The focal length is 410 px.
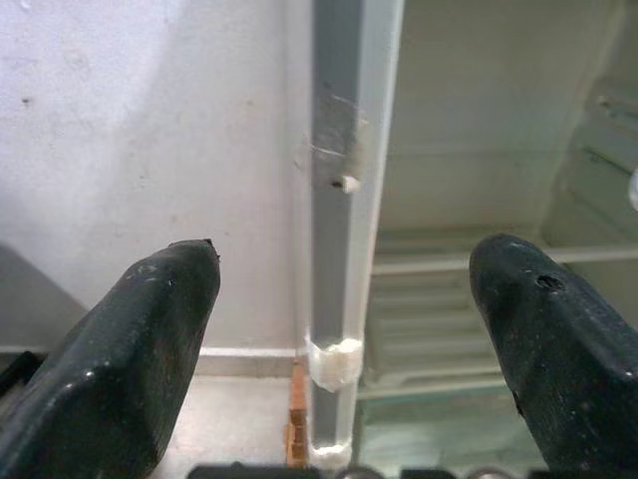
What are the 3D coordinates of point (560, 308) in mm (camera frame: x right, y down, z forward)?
(41, 12, 69)

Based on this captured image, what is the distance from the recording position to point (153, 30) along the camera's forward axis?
53.2cm

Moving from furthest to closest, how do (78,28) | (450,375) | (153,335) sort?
1. (78,28)
2. (450,375)
3. (153,335)

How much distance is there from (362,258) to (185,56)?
0.48 metres

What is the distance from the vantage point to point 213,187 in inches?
26.60

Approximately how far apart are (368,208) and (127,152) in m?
0.57

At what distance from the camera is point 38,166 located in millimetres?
646

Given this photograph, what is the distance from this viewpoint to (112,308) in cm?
6.6

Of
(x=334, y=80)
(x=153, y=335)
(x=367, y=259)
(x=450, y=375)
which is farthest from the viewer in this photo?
(x=450, y=375)

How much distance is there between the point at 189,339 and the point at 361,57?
0.359 ft

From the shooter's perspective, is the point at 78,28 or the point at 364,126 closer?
the point at 364,126

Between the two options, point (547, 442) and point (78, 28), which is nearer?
point (547, 442)

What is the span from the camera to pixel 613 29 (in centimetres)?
48.0

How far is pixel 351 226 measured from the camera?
0.596ft

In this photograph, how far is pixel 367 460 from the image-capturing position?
1.761ft

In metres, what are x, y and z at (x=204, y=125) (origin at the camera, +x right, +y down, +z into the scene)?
(-0.175, -0.172, 0.613)

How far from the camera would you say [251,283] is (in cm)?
80.8

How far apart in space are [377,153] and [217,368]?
35.31 inches

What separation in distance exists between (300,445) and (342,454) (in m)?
0.46

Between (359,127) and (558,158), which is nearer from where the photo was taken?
(359,127)

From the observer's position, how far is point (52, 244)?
73.8 cm

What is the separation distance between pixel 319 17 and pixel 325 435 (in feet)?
0.88

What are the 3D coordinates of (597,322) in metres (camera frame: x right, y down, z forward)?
(0.044, 0.013, 0.064)
